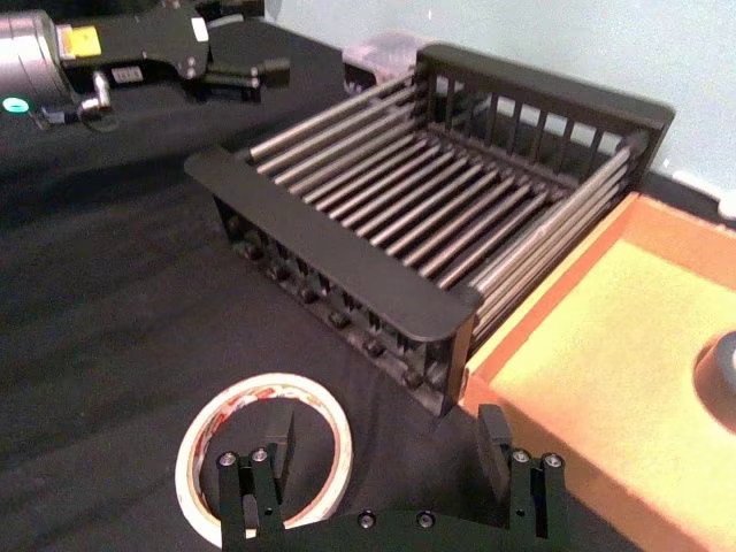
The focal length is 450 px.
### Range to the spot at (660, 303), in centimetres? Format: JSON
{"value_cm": 30.1}

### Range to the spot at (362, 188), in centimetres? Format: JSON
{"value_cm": 40.2}

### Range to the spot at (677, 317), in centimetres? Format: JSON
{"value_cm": 29.2}

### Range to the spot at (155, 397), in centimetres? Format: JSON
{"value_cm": 27.6}

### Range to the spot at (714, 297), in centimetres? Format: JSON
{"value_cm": 30.2}

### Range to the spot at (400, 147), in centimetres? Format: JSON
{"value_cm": 43.6}

